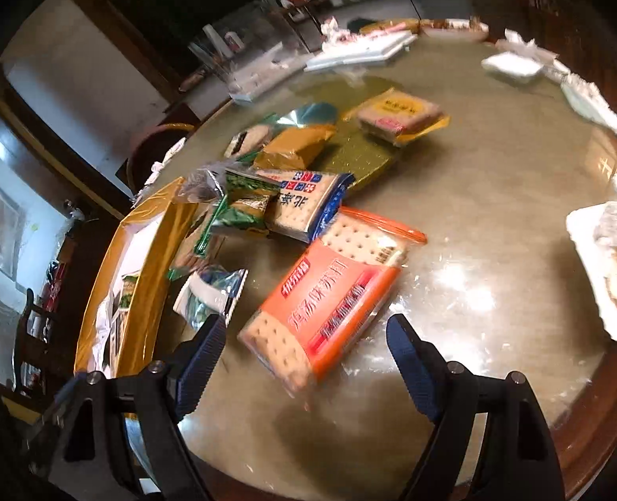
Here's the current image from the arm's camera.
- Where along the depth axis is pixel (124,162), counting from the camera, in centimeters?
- 135.4 cm.
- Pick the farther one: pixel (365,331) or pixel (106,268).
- Pixel (106,268).
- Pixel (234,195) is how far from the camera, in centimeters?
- 18.3 cm.
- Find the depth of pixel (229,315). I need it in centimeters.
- 16.6 cm.
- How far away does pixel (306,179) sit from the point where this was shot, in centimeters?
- 19.8 cm.
